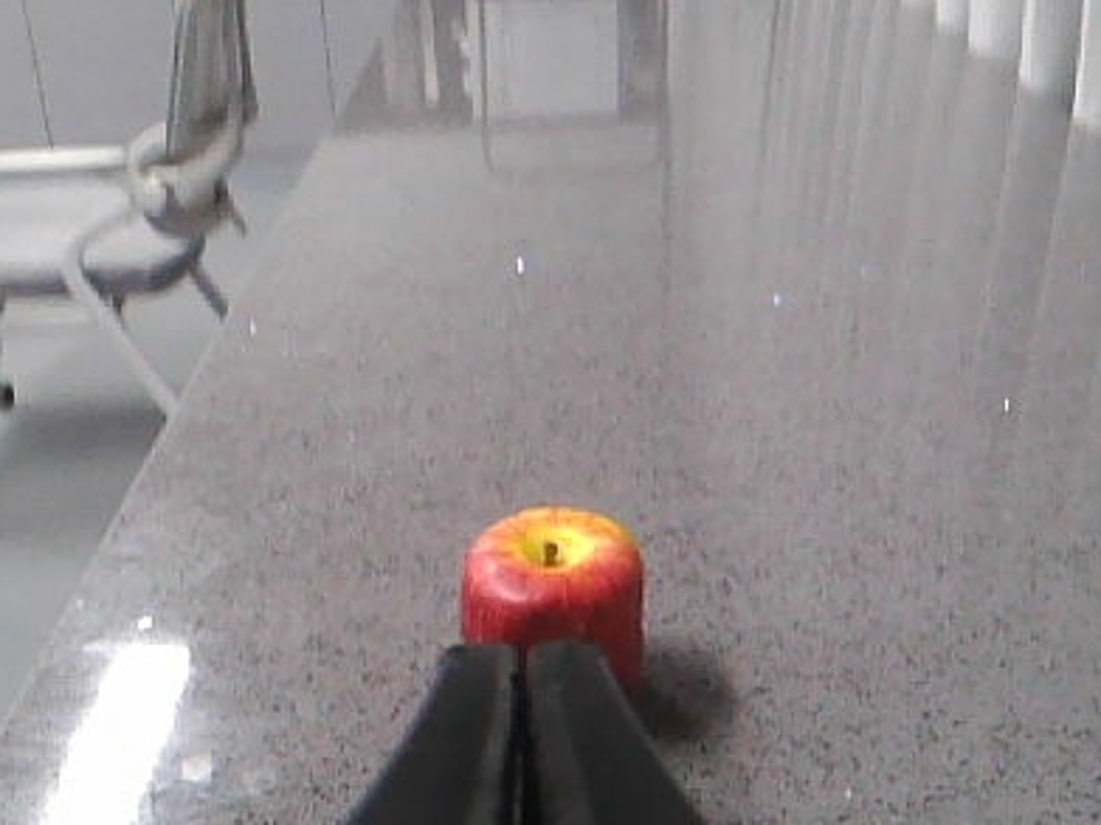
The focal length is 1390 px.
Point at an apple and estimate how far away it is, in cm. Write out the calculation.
Position in the image: (556, 570)
Edge pixels: (466, 557), (641, 609)
Apparent size = √((641 - 466)² + (609 - 557)²) = 183 px
Real size ≈ 6.2 cm
Distance from the camera = focal length · real size / apparent size = 1390 · 6.2 / 183 = 47.1 cm
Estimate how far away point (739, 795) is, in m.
0.46
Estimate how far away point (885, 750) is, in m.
0.47
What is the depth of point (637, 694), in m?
0.51
